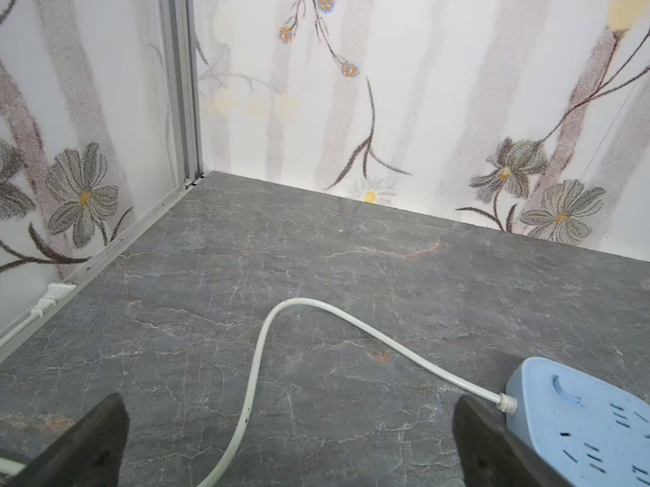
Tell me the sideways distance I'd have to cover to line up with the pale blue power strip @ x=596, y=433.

192 mm right

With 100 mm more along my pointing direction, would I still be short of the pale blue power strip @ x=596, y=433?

No

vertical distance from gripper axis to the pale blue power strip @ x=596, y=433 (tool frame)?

106 mm down

